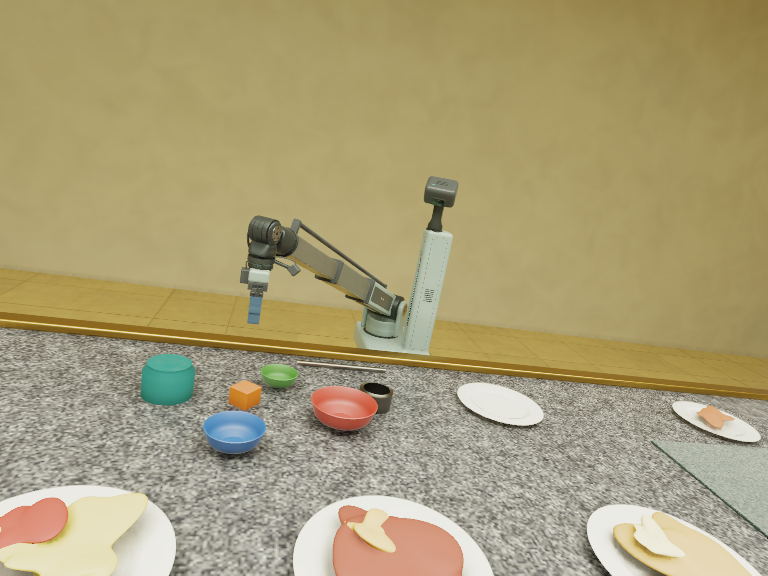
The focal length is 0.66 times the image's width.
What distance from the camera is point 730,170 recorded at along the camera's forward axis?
594.3 cm

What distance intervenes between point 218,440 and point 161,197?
4.331 m

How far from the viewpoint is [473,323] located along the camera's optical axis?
19.255 feet

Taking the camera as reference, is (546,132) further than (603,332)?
No

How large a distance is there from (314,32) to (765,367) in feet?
21.484

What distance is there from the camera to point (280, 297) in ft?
17.613

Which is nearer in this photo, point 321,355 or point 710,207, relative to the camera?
point 321,355

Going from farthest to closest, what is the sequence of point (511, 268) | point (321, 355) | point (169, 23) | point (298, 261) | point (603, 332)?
point (603, 332)
point (511, 268)
point (169, 23)
point (321, 355)
point (298, 261)

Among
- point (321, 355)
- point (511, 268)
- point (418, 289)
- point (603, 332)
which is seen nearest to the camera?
point (321, 355)

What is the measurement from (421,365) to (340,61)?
3891 millimetres

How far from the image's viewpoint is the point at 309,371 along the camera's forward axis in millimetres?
1663

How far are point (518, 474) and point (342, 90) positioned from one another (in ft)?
14.416

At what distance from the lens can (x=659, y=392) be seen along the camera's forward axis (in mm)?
2075

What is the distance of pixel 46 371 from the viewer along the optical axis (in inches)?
53.71

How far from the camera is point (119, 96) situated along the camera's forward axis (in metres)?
4.593

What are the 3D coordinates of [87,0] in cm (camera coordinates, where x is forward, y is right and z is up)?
(435.5, -251.6, 244.0)

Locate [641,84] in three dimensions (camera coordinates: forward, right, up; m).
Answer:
(5.461, 2.741, 2.166)

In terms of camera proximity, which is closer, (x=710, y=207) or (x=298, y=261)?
(x=298, y=261)

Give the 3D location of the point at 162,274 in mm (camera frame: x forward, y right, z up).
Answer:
(5084, -2195, 134)

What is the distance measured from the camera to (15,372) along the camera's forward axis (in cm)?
133.1

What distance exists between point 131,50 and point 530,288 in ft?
15.202

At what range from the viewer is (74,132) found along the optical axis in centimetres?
460.5

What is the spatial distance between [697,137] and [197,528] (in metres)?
6.525
